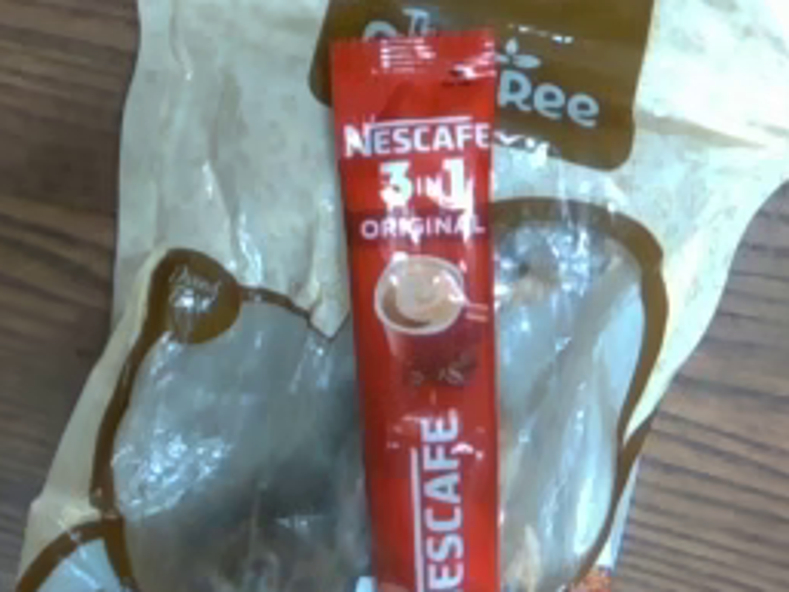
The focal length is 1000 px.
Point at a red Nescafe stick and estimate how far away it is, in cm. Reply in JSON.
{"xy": [409, 81], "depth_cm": 20.1}
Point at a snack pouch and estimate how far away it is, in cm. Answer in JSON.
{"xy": [661, 10], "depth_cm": 21.7}
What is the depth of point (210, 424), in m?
0.227
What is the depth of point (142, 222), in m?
0.231
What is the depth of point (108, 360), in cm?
23.0
